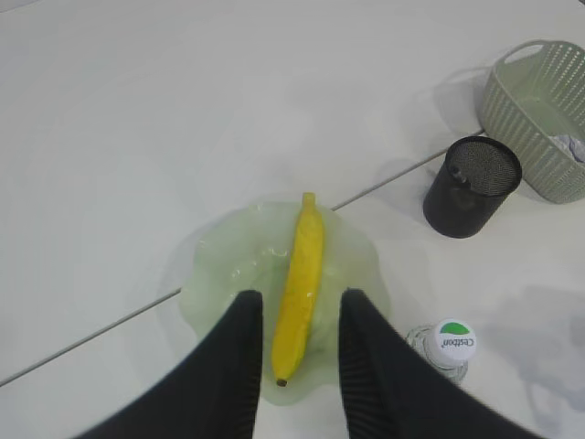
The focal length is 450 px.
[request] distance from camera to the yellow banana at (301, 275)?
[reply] 0.501 metres
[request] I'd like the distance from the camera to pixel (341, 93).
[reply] 0.695 metres
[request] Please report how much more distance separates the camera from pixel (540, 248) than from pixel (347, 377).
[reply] 0.460 metres
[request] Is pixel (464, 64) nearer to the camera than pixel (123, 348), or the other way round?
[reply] Pixel (123, 348)
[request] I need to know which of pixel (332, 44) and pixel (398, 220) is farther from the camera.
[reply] Pixel (332, 44)
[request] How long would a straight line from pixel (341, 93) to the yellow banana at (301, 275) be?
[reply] 0.323 metres
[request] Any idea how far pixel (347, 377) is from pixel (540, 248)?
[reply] 0.547 metres
